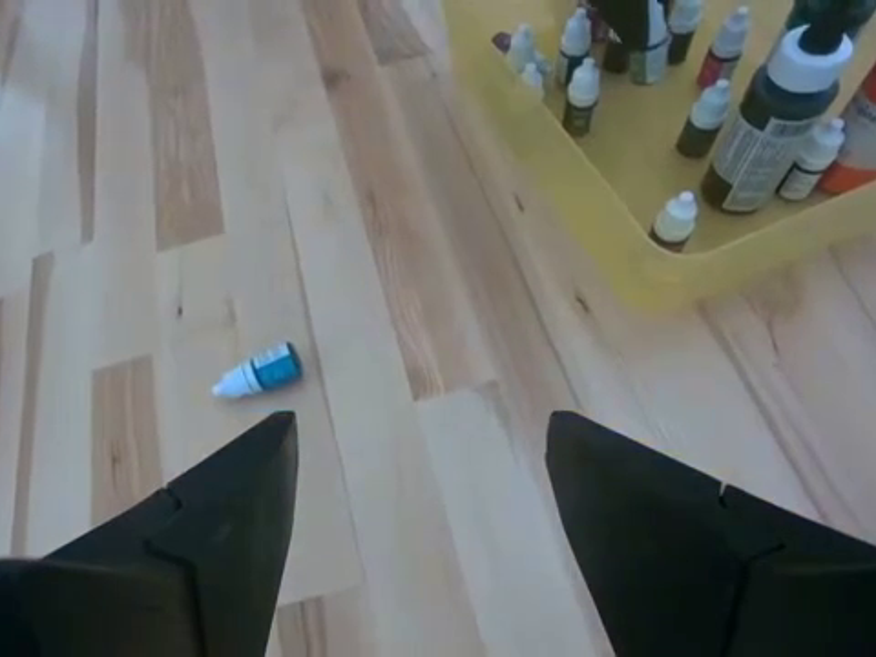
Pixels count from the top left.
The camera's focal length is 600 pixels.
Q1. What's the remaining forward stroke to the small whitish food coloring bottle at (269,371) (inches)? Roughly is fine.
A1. 8 in more.

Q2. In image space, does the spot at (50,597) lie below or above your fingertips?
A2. The spot at (50,597) appears below the fingertips in the shot.

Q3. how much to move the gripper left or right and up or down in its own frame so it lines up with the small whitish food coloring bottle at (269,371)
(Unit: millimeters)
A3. Move 64 mm left and 75 mm down.

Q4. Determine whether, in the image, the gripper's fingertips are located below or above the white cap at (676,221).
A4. The gripper's fingertips appear below the white cap at (676,221) in the image.

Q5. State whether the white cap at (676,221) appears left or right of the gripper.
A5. Right, I think.

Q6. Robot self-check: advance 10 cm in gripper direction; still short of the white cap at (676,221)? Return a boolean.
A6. True

